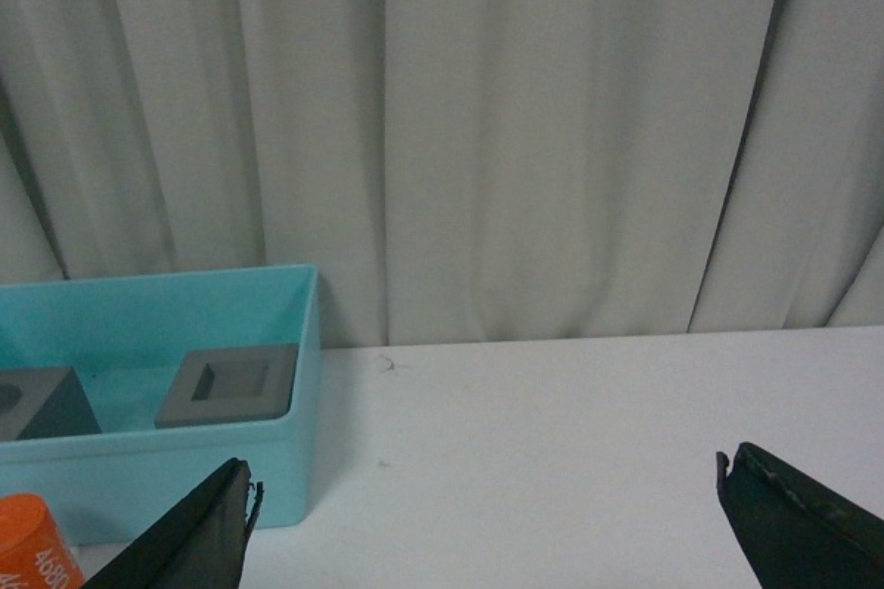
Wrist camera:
Which side of the frame should the arm head for if it wants to avoid the small orange cylinder at column 8, row 545: right or left?
Right
Of right or left, which half of the picture contains the square-recess cube at column 230, row 384?
Left
Going left to right through the image, is the small orange cylinder at column 8, row 545 the first of the square-recess cube at column 230, row 384 and the small orange cylinder at column 8, row 545 you would count?
Yes
If fog creeps into the image from the bottom edge, which of the square-recess cube at column 230, row 384 or the small orange cylinder at column 8, row 545 is swallowed first?
The small orange cylinder
